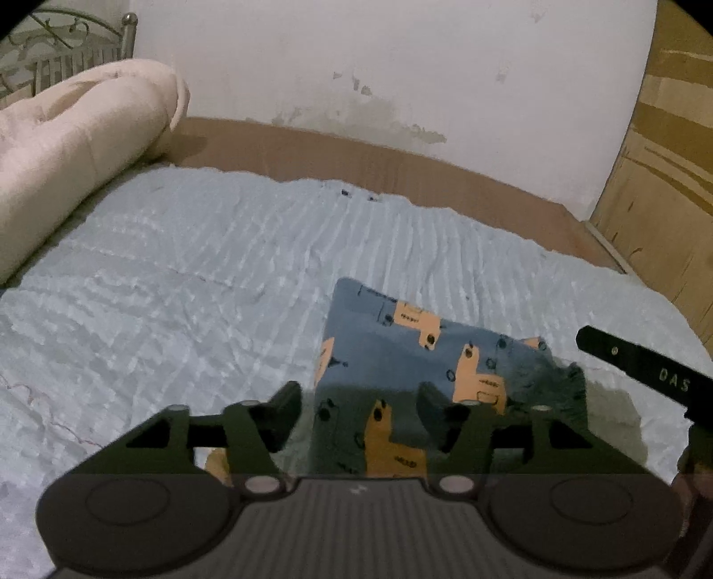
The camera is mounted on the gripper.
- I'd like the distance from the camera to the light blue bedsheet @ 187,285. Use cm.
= 29.0
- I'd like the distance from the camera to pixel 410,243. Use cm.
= 42.9
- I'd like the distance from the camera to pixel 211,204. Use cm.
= 41.6
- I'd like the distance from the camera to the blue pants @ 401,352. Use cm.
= 23.3
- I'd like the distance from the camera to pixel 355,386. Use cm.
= 19.9
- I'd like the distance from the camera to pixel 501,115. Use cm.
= 101.8
